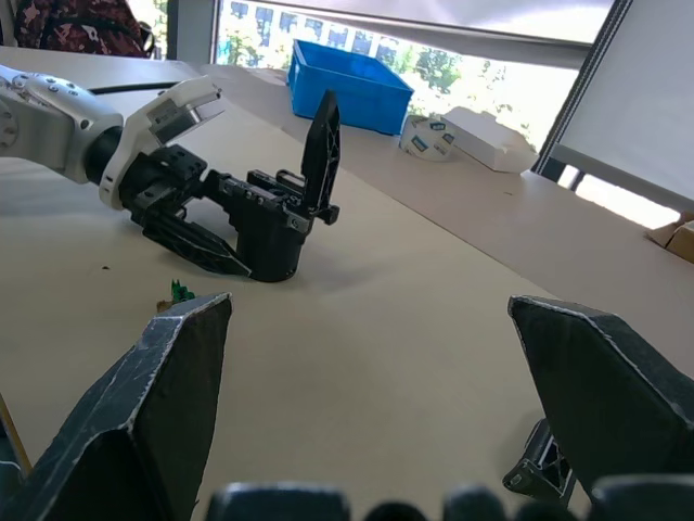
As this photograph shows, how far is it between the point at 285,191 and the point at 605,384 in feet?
0.819

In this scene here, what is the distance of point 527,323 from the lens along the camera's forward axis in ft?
0.312

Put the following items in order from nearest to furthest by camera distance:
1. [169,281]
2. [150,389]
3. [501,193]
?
[150,389] < [169,281] < [501,193]

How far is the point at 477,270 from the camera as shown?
38.8cm

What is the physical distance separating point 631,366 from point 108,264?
285 millimetres

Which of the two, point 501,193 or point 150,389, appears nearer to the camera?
point 150,389

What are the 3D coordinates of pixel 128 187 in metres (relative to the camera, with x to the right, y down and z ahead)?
(-0.150, -0.050, 0.287)

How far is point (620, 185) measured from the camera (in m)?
0.772

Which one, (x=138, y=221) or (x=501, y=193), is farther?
(x=501, y=193)

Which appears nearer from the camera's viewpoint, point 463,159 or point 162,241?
point 162,241

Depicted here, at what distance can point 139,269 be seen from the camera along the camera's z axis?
10.77 inches

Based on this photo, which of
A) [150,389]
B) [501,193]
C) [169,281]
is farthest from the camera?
[501,193]

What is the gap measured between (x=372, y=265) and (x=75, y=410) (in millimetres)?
296

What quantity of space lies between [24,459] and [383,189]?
0.407 meters

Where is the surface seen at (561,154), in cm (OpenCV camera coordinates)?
(41.2, -20.4, 81.7)

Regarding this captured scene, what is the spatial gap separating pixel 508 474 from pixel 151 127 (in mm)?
293

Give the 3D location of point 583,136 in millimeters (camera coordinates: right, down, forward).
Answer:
(442, -233, 791)

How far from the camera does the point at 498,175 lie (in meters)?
0.686

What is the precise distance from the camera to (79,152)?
0.951 feet

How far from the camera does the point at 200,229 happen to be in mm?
290

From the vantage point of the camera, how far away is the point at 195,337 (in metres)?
0.078

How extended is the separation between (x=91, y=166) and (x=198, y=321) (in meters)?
0.274

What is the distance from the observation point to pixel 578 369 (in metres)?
0.077
